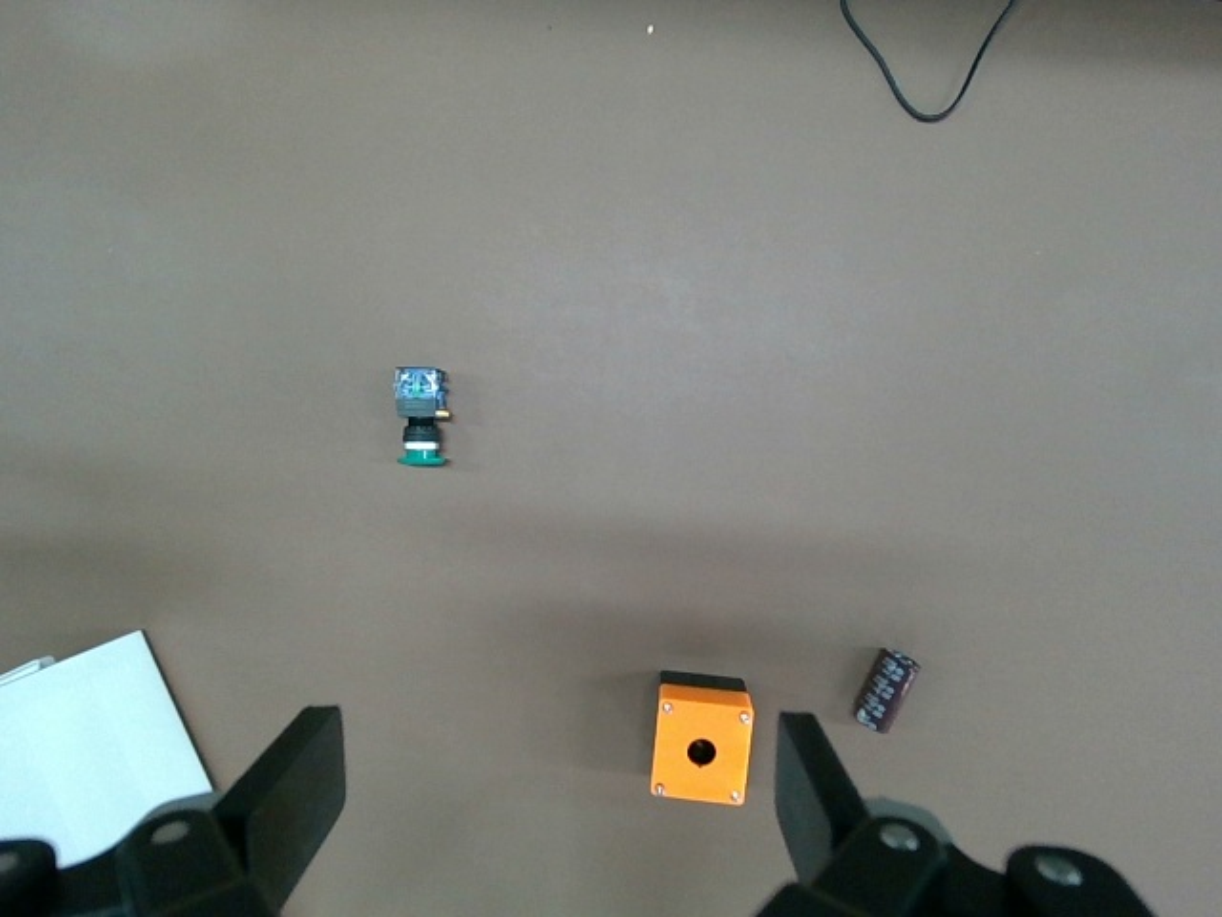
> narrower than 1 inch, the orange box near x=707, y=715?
No.
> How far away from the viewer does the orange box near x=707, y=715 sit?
56.0 centimeters.
